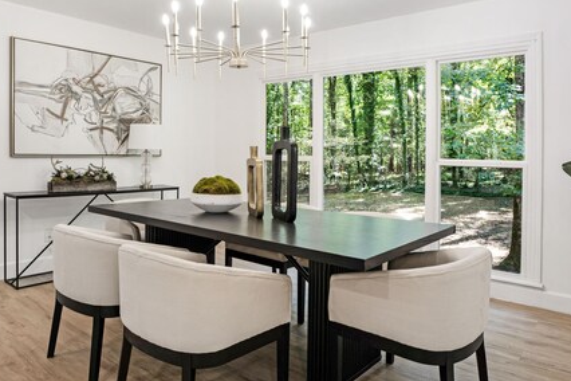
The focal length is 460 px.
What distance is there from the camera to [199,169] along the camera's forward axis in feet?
18.1

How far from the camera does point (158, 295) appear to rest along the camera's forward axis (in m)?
1.76

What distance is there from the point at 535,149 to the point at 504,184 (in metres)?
0.38

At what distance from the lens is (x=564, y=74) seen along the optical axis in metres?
3.30

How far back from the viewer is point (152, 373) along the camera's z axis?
237cm

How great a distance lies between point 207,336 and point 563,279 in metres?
2.82

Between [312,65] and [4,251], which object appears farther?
[312,65]

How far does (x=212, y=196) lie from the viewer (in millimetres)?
2592

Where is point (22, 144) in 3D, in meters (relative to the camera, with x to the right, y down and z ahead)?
(-2.28, -0.40, 3.97)

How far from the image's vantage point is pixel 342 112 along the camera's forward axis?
4.66m

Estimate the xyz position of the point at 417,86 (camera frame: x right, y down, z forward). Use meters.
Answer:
(1.19, -0.94, 4.13)

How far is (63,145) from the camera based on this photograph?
4.23 metres

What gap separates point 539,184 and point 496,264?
29.8 inches

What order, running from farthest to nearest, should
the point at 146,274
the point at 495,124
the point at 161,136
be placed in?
1. the point at 161,136
2. the point at 495,124
3. the point at 146,274

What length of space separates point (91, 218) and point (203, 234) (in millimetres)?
2802

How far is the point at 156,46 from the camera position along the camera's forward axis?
16.2 ft

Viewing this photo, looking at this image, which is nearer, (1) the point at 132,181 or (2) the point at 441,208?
(2) the point at 441,208

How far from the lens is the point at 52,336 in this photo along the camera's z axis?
99.4 inches

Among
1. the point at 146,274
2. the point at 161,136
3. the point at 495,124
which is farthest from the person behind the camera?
the point at 161,136

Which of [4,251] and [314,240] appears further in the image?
[4,251]

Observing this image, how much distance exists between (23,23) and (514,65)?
4.10 metres

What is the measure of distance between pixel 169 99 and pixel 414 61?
8.69 ft

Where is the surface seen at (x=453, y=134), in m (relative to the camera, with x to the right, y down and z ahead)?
(1.44, -0.48, 3.96)
